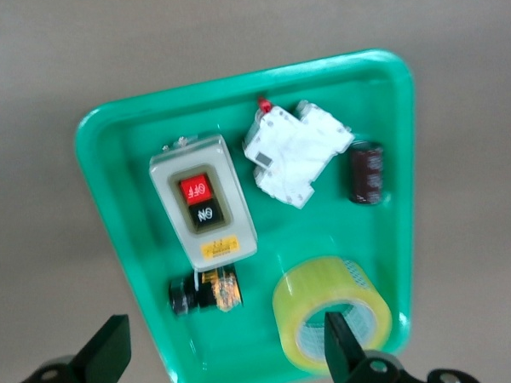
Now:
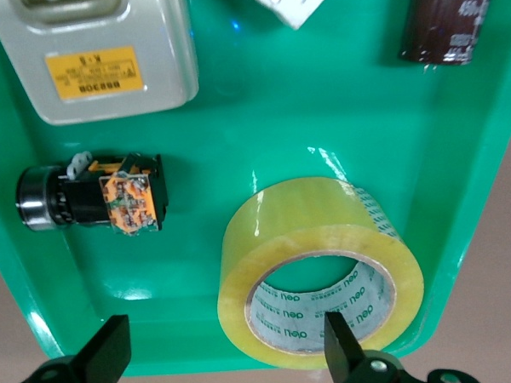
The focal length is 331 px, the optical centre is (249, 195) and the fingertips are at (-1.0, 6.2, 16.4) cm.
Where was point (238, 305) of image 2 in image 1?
[292, 340]
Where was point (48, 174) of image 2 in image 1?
[183, 285]
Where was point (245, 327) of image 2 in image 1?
[298, 352]
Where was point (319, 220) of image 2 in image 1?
[325, 284]
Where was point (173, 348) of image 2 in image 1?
[253, 376]
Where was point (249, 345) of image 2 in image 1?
[302, 363]
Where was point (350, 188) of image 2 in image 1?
[339, 260]
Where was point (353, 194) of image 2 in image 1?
[340, 265]
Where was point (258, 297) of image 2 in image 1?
[299, 333]
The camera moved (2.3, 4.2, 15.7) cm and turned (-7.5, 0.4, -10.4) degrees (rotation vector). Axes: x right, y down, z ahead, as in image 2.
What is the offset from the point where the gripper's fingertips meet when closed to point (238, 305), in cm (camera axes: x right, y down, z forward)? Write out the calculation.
Same point in image 1: (292, 340)
Lens distortion: small
Without the rotation = (292, 340) rotated by (7.5, -0.4, 10.4) degrees = (266, 296)
Parallax in x = 266 - 238 = 28 px
Pixels from centre = 266 - 249 = 17 px
Depth = (focal length * move right - pixels from centre * move ahead) / parallax = (331 * 2.3 - 17 * 15.7) / 28 = (761.3 - 266.9) / 28 = 494.4 / 28 = 17.7 cm
Right of the camera = (x - centre x) * depth / focal length = (238 - 249) * 17.7 / 331 = -0.6 cm
Down from the camera = (y - centre y) * depth / focal length = (305 - 195) * 17.7 / 331 = 5.9 cm
From the fingertips = (right, down, depth) - fingertips = (-0.6, 5.9, 17.7) - (-1.0, 6.2, 16.4) = (0.4, -0.3, 1.3) cm
Between the fingers? maybe
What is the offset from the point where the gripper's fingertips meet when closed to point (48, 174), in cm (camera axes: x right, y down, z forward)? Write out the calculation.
Same point in image 1: (183, 285)
Lens distortion: small
Without the rotation = (183, 285) rotated by (7.5, -0.4, 10.4) degrees = (171, 227)
Parallax in x = 171 - 48 = 123 px
Pixels from centre = 171 - 249 = -78 px
Depth = (focal length * move right - pixels from centre * move ahead) / parallax = (331 * 2.3 - (-78) * 15.7) / 123 = (761.3 - (-1224.6)) / 123 = 1985.9 / 123 = 16.1 cm
Right of the camera = (x - centre x) * depth / focal length = (48 - 249) * 16.1 / 331 = -9.8 cm
Down from the camera = (y - centre y) * depth / focal length = (174 - 195) * 16.1 / 331 = -1.0 cm
From the fingertips = (right, down, depth) - fingertips = (-9.8, -1.0, 16.1) - (-1.0, 6.2, 16.4) = (-8.8, -7.2, -0.3) cm
Between the fingers? no
